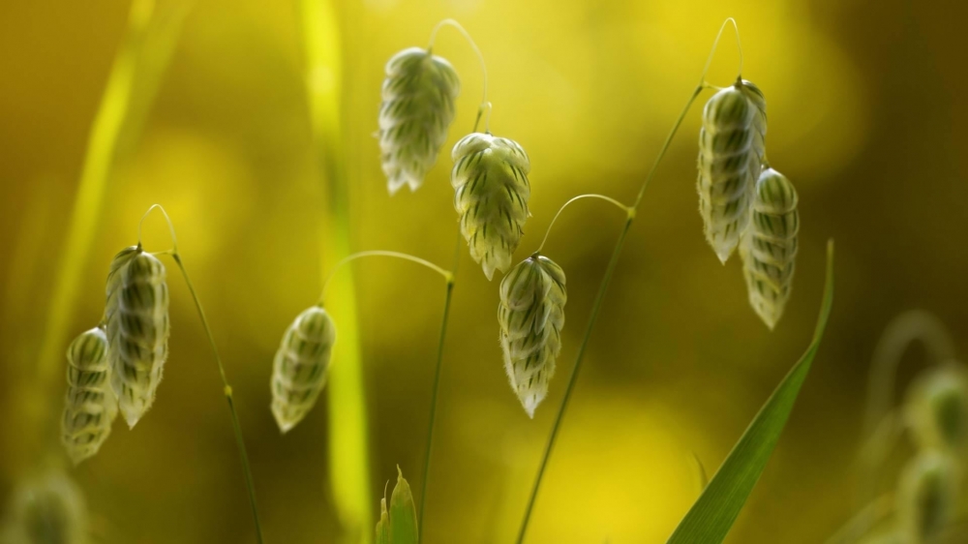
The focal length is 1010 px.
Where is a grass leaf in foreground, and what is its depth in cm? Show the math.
Location: (752, 446)
Edge pixels: (697, 542), (831, 240)
Size in the image = √((831 - 697)² + (542 - 240)²) = 330 px
Real size ≈ 3.3 cm
Distance from the camera = focal length × real size / size in the image = 1010 × 3.3 / 330 = 10.1 cm
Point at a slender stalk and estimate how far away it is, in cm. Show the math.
Location: (605, 285)
Edge pixels: (516, 540), (725, 21)
Size in the image = √((725 - 516)² + (540 - 21)²) = 560 px
Real size ≈ 5.6 cm
Distance from the camera = focal length × real size / size in the image = 1010 × 5.6 / 560 = 10.1 cm
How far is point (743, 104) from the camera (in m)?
0.097
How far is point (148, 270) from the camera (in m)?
0.094
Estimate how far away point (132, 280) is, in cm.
9.4
